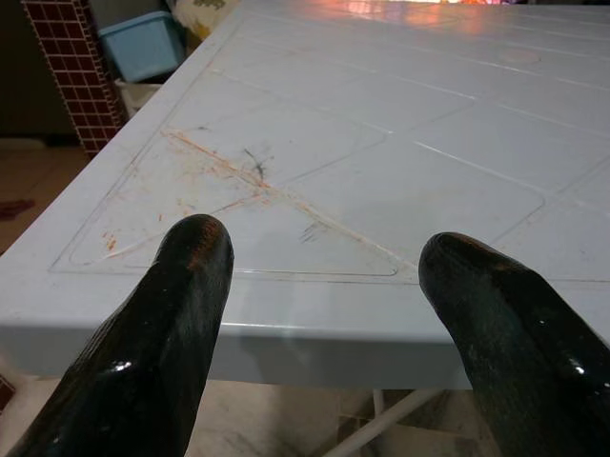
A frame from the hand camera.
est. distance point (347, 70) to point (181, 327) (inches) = 15.9
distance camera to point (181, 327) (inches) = 2.6
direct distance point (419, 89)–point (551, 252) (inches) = 9.1
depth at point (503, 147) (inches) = 11.4
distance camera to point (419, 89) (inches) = 14.9
